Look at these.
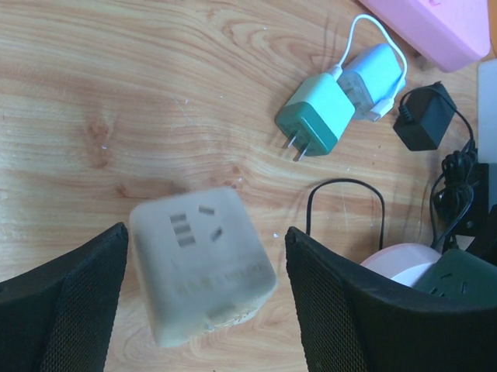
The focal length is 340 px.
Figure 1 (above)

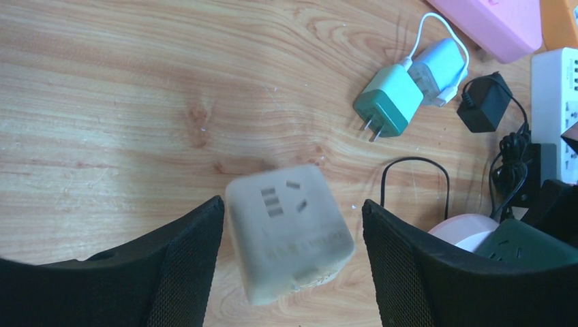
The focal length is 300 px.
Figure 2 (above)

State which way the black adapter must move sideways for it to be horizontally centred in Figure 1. left
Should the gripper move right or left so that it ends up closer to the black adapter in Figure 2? right
